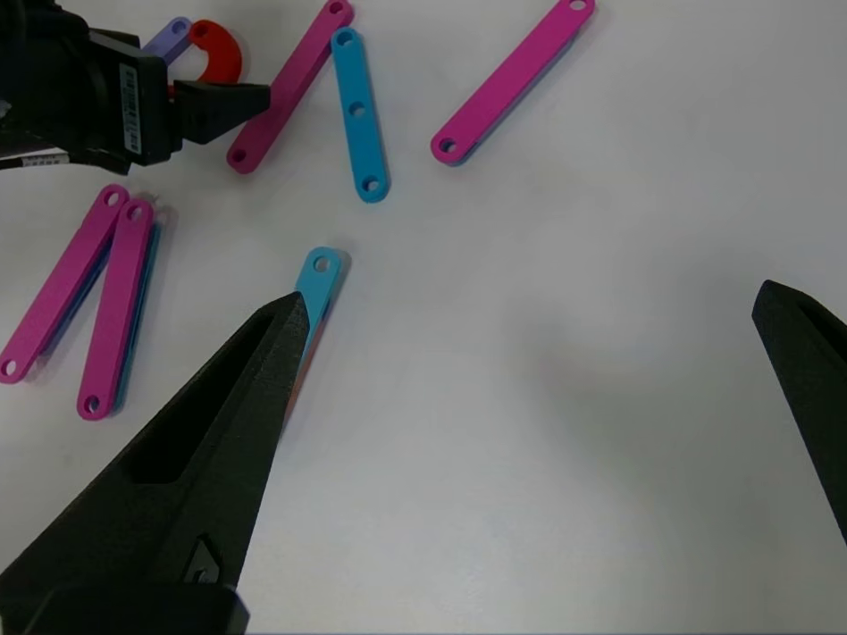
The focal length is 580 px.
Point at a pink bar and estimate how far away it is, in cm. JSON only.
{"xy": [36, 331], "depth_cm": 33.1}
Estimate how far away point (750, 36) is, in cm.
32.6
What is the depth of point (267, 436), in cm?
10.8
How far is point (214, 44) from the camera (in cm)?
36.5
